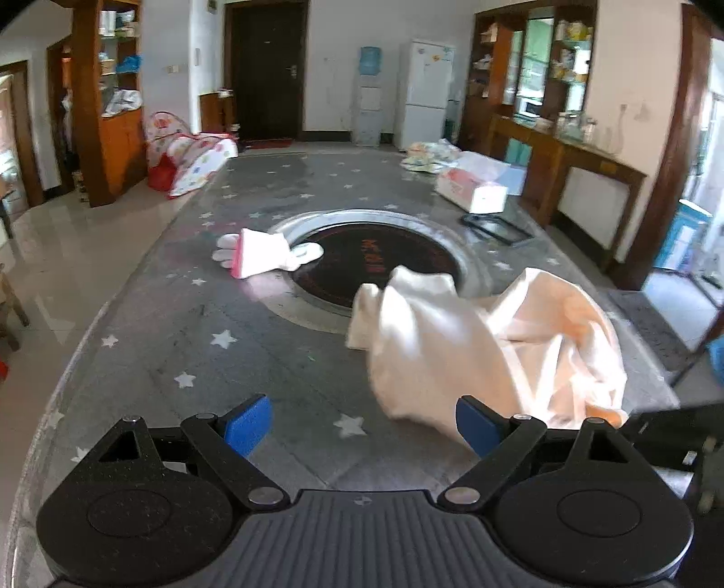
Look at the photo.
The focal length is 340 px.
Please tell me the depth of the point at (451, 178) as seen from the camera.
The point at (451, 178) sits about 61 cm away.
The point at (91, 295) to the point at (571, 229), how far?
About 327 cm, straight-line.
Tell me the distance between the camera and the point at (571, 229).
That's 221 cm.
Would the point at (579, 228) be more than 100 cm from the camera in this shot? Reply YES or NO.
YES
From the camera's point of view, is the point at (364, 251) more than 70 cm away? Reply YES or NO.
NO
